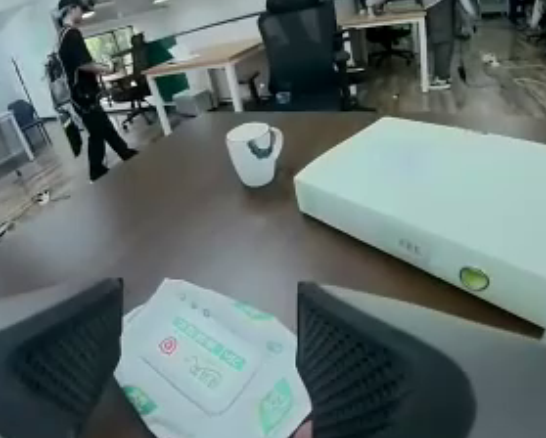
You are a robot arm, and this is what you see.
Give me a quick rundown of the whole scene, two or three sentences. It's an office-like room seen from above a dark brown table, with a white cup, a large pale box and a white packet with green print on it. Behind the table there are desks and black office chairs. A person in dark clothes with a backpack is at the left, and another person is partly visible at the top right.
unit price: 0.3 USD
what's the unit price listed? 0.3 USD
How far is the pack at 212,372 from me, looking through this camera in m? around 0.24 m
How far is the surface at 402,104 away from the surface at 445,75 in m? around 0.66 m
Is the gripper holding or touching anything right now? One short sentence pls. The jaws are open around a white packet with green print, and I can't tell whether they're touching it.
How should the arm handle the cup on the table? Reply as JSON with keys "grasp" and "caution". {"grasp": "close gently on the sides of the body or on the handle", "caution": "keep it upright in case there is liquid inside, and don't squeeze hard"}
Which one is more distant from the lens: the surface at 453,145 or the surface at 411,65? the surface at 411,65
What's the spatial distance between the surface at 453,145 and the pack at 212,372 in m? around 0.39 m
